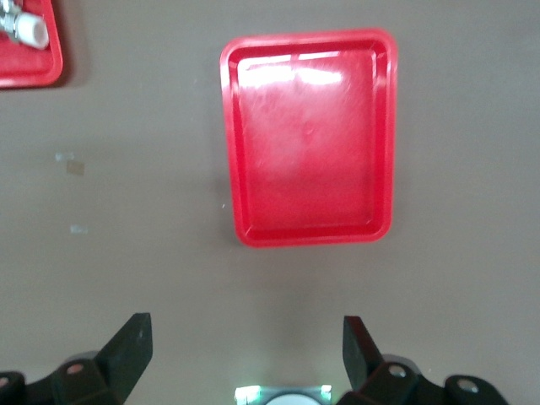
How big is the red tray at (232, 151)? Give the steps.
Real span ≈ 33.1 cm
Edges: (306, 32), (320, 244)
Span in pixels = √((320 − 306)² + (244 − 32)²) = 212 px
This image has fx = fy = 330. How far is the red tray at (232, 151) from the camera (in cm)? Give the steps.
Distance = focal length × real span ÷ span in pixels = 330 × 33.1 ÷ 212 = 51.5 cm
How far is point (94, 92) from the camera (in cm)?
52.6
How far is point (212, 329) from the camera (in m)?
0.64
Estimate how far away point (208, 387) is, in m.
0.68
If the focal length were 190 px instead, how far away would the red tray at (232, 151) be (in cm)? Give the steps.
Distance = focal length × real span ÷ span in pixels = 190 × 33.1 ÷ 212 = 29.7 cm
